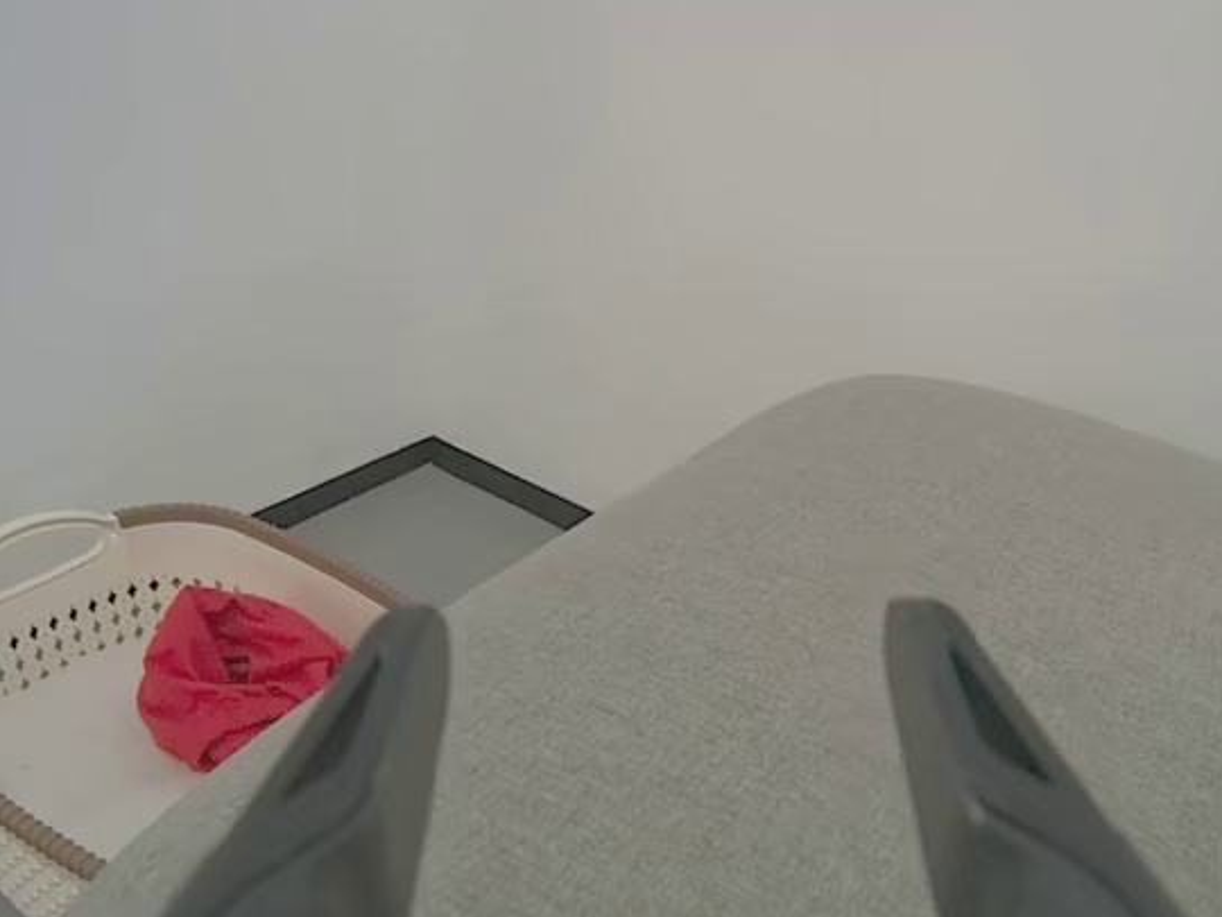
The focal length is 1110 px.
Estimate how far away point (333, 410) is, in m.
1.022
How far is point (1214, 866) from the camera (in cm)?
28.6
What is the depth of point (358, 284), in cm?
97.5
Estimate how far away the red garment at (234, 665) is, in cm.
69.6
